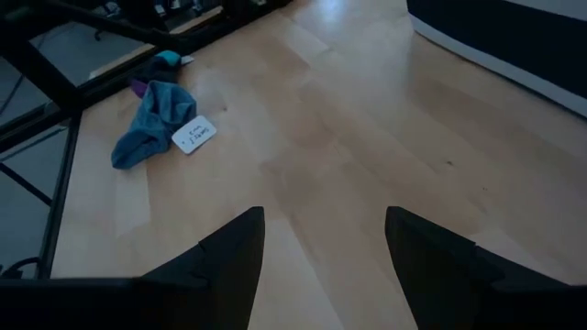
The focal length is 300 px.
Measured from the camera, the spot at pixel (227,42) is 57.1 centimeters away.
Measured from the camera, the spot at pixel (282,59) is 46.2 centimeters away.
Measured from the camera, the spot at pixel (68,177) is 42.9 centimeters away.
Measured from the camera, the spot at pixel (57,165) is 46.5 centimeters away.
Measured from the camera, the spot at pixel (51,207) is 39.4 centimeters away.
Measured from the camera, the spot at pixel (533,258) is 19.3 centimeters away.
The spot at pixel (243,247) is at a depth of 7.8 centimeters.
The straight-line distance between the spot at pixel (57,165) and the spot at pixel (227,42) is 35.5 centimeters.
